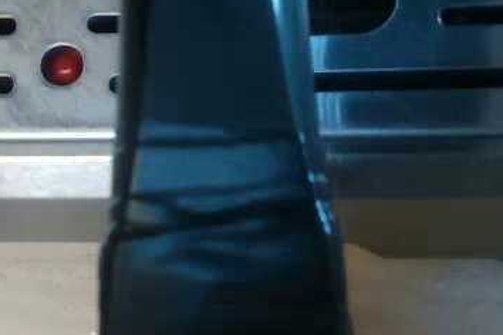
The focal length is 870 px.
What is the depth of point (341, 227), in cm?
23.4
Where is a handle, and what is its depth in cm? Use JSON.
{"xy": [222, 129], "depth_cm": 9.6}
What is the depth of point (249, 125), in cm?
9.6
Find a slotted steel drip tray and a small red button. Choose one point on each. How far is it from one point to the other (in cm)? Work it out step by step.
Slotted steel drip tray: pixel (456, 73), depth: about 21.2 cm
Small red button: pixel (60, 61), depth: about 22.0 cm
Difference across the image: about 9.8 cm
Depth difference = 22.0 - 21.2 = 0.8 cm
Straight-line distance = sqrt(difference across the image^2 + depth difference^2) = sqrt(9.8^2 + 0.8^2) = 9.8 cm
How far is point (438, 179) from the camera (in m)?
0.213
